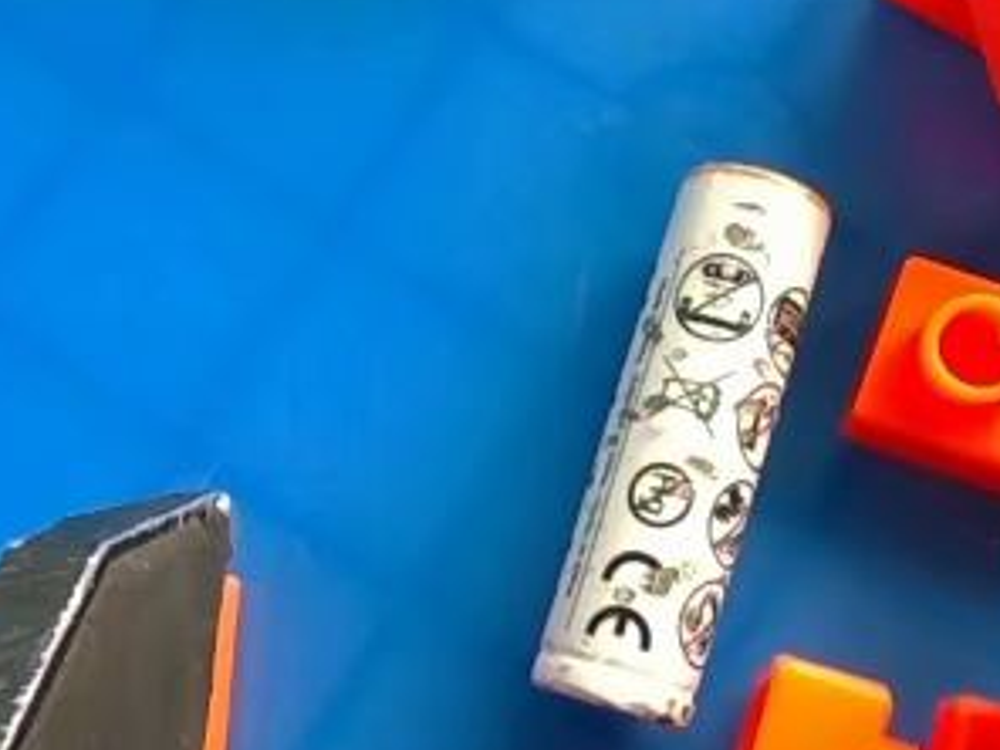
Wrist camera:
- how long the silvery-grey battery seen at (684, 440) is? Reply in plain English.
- The length of the silvery-grey battery seen at (684, 440) is about 50 mm.
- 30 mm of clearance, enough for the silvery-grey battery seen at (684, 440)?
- yes
